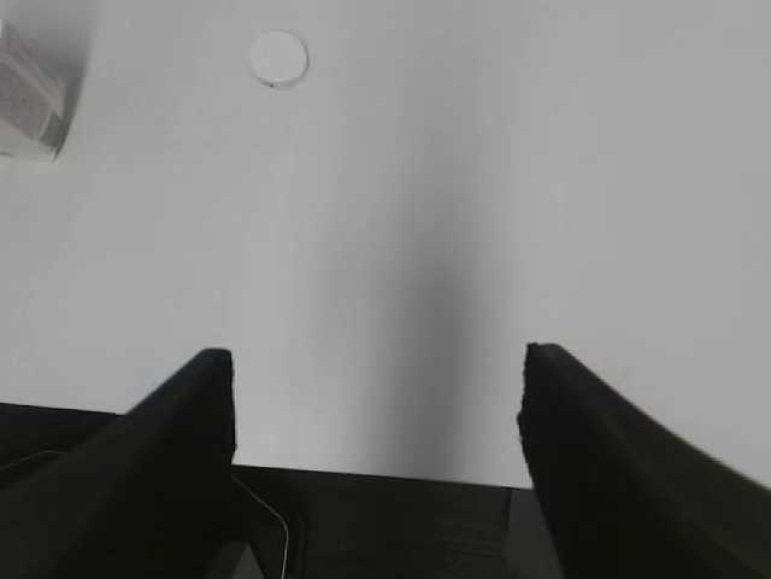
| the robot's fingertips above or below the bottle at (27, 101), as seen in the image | below |
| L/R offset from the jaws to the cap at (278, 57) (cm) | 6.5 left |
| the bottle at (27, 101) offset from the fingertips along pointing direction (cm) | 25.1 |
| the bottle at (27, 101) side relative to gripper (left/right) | left |
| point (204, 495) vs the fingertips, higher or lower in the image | lower |
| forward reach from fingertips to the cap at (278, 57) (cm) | 33.1 |
